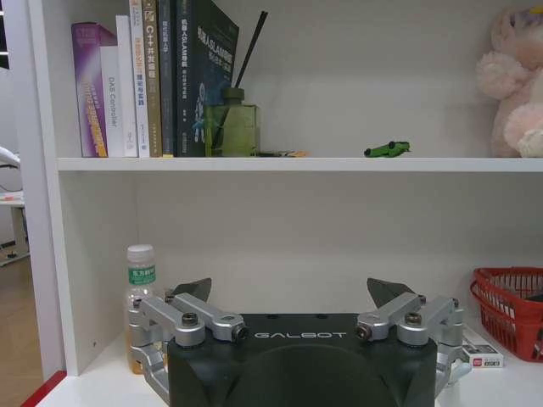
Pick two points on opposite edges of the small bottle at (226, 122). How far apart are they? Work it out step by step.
Actual size ≈ 9.4 cm
Endpoints: (204, 122), (259, 122)
Size in pixels = 259 - 204 = 55 px
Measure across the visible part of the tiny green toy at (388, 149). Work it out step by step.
Actual size ≈ 7.7 cm
Endpoints: (366, 149), (409, 149)
Size in pixels = 409 - 366 = 43 px
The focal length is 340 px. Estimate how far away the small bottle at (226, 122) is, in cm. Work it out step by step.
Depth = focal length · actual size / size in pixels = 340 · 9.4 / 55 = 58.1 cm
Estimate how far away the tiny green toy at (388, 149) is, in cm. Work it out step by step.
Depth = focal length · actual size / size in pixels = 340 · 7.7 / 43 = 60.9 cm
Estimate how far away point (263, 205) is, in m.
0.722
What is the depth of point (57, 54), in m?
0.480
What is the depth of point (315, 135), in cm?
69.5
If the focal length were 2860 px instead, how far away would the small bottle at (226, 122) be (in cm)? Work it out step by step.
Depth = focal length · actual size / size in pixels = 2860 · 9.4 / 55 = 488.8 cm
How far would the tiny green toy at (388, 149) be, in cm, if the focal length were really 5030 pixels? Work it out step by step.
Depth = focal length · actual size / size in pixels = 5030 · 7.7 / 43 = 900.7 cm
